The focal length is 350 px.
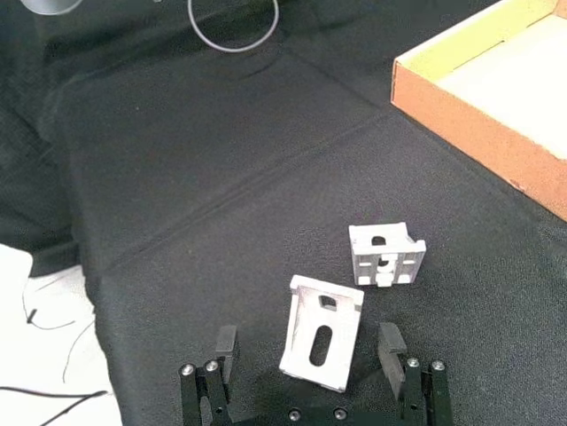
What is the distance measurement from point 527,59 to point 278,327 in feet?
1.009

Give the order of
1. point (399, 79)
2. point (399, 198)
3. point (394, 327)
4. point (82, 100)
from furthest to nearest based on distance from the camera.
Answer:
point (82, 100), point (399, 79), point (399, 198), point (394, 327)

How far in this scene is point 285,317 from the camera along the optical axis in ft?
0.670

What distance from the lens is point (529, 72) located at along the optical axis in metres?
0.289

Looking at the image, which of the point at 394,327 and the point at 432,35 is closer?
the point at 394,327

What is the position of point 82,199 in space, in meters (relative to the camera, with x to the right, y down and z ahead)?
(-0.165, -0.012, 0.285)

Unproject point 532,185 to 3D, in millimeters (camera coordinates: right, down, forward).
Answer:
(156, -18, 216)

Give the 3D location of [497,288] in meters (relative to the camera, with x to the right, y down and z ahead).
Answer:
(0.121, 0.042, 0.194)

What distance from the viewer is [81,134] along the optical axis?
13.16 inches

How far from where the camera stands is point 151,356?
20.3cm

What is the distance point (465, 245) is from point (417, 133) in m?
0.100

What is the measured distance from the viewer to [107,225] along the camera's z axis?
0.265 meters

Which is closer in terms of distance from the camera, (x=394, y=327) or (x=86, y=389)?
(x=394, y=327)

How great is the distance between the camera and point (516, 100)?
0.893 ft

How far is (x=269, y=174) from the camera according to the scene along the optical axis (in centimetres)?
26.9

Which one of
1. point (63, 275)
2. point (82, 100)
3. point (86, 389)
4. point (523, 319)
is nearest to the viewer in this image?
point (523, 319)

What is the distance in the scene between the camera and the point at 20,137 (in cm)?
83.2

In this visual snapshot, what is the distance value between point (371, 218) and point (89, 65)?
37.8cm

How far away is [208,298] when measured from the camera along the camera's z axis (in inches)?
8.59

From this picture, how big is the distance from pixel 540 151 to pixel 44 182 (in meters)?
1.082

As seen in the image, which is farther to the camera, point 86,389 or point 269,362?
point 86,389

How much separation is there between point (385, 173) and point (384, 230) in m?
0.054

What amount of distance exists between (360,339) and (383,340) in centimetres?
4.0
